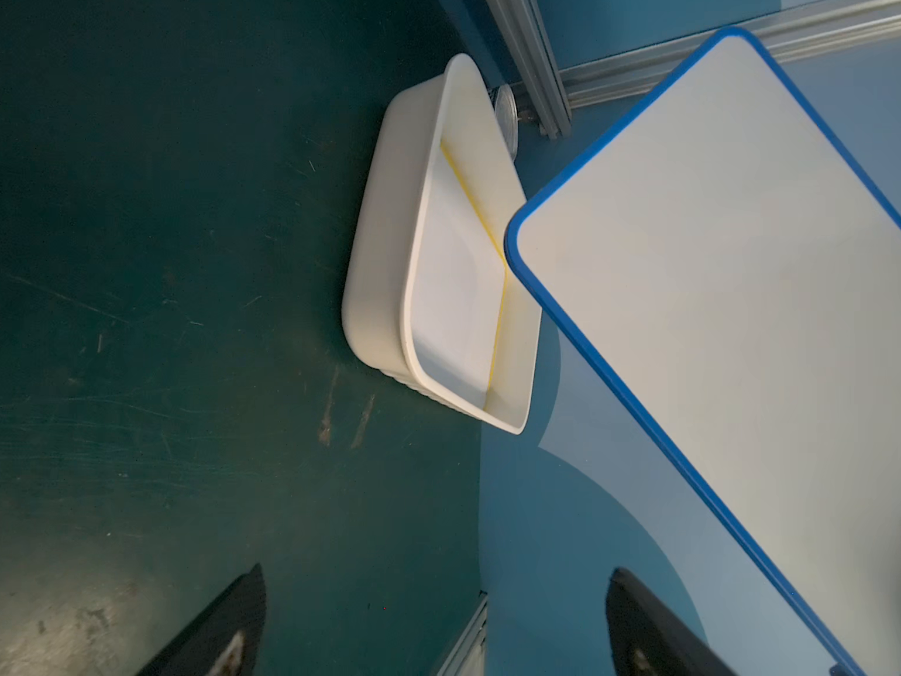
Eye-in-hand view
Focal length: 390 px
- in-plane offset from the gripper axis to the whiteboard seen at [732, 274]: Right: 0.155m / up: 0.028m.
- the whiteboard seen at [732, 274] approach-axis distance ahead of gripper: 0.137m.
